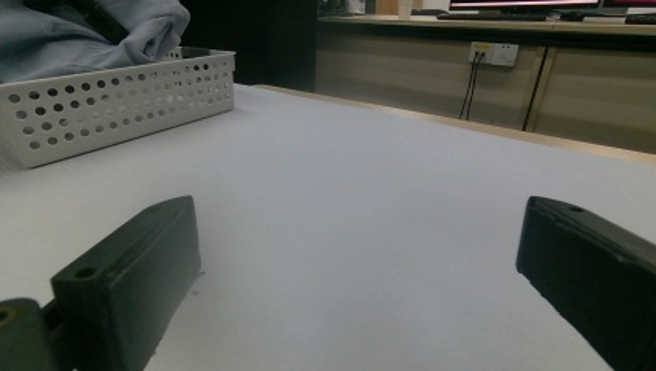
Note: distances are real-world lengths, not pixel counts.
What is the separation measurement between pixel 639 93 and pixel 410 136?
47.01 inches

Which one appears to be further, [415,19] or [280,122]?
[415,19]

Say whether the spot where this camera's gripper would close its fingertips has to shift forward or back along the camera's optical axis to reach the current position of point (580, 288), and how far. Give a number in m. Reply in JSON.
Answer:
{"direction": "back", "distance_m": 0.037}

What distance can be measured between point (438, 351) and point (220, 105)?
1.438ft

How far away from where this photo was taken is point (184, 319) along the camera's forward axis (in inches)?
7.08

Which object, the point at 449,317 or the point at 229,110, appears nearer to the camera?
the point at 449,317

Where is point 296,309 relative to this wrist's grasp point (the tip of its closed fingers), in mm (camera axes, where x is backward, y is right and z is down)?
(-73, -26, 62)

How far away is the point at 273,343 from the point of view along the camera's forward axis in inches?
6.56

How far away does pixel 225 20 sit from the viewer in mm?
1032

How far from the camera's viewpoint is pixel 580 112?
1.223m

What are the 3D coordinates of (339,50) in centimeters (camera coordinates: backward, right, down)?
(-167.6, 6.1, -67.3)

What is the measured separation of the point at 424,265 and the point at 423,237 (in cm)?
3.0

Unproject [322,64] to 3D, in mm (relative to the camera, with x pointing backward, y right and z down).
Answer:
(-1771, -26, -637)

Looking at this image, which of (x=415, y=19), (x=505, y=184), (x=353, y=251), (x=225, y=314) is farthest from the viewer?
(x=415, y=19)

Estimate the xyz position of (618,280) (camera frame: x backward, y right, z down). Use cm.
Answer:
(-6.6, 5.8, 1.9)

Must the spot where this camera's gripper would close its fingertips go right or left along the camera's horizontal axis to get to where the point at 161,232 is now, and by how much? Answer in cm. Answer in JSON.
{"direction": "left", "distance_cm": 4.3}

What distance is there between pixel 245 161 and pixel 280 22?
103.8 centimetres

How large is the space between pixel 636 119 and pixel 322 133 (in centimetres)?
129.5

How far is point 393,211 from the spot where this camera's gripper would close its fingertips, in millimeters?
164

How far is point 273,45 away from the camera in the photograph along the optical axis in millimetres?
1219

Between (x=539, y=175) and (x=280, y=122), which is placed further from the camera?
(x=280, y=122)

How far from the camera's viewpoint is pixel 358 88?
5.608 ft

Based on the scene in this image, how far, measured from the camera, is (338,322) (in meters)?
0.177

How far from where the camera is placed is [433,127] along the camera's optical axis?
17.36 inches

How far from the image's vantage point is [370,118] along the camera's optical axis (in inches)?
18.77

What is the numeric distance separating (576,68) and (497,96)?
266 millimetres

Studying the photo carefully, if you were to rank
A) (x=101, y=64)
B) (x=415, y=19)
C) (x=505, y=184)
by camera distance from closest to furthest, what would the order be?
1. (x=505, y=184)
2. (x=101, y=64)
3. (x=415, y=19)
